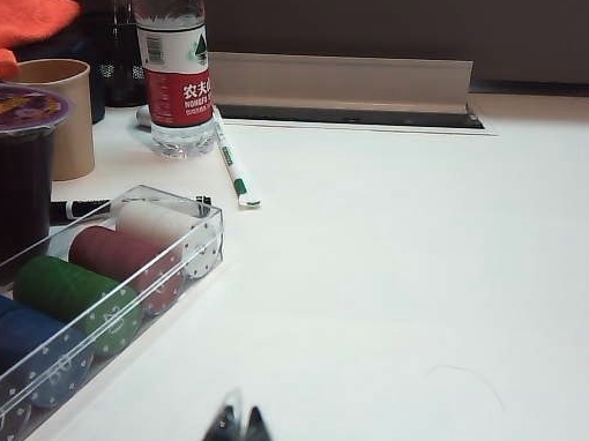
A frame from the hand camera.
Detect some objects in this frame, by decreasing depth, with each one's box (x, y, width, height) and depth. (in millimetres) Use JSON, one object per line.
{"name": "brown paper cup", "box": [5, 59, 90, 121], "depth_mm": 475}
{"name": "white green marker", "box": [214, 106, 47, 102], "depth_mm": 452}
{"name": "black marker", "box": [50, 196, 161, 29], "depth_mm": 412}
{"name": "white poker chip stack", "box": [115, 201, 106, 77], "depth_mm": 351}
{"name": "red poker chip stack", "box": [68, 226, 116, 89], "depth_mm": 323}
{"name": "green poker chip stack", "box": [13, 255, 130, 103], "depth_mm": 290}

